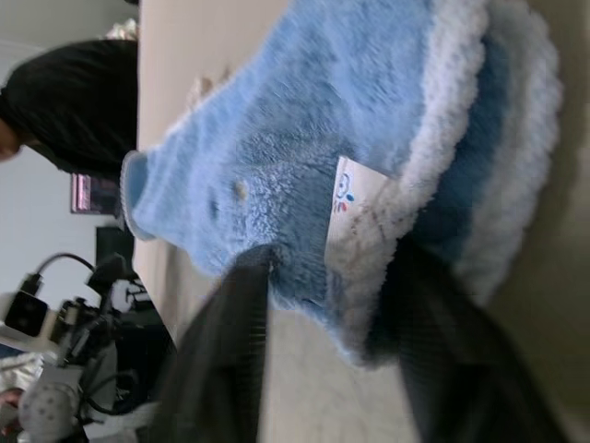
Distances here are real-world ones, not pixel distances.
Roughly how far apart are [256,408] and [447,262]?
1.91 inches

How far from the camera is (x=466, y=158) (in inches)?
2.87

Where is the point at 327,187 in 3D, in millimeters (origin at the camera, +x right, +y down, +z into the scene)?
(10, -9, 98)

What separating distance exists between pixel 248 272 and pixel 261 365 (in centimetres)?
1.9

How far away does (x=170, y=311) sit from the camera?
0.359 metres

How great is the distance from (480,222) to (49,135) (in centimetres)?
114.1

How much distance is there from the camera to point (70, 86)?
0.927 meters

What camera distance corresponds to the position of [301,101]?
115 millimetres

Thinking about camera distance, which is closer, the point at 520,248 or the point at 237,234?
the point at 520,248

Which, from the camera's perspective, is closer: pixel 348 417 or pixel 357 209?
pixel 357 209

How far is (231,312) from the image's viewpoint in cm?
6.8

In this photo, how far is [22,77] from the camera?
91.8 cm

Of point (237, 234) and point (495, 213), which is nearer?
point (495, 213)

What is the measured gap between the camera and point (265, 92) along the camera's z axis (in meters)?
0.126

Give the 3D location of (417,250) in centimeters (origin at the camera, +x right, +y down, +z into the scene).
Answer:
(2.6, 0.6, 7.6)

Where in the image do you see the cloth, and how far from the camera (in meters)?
[303, 156], 0.109 meters

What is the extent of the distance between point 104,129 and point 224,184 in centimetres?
97.1

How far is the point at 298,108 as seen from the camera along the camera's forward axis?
116 millimetres
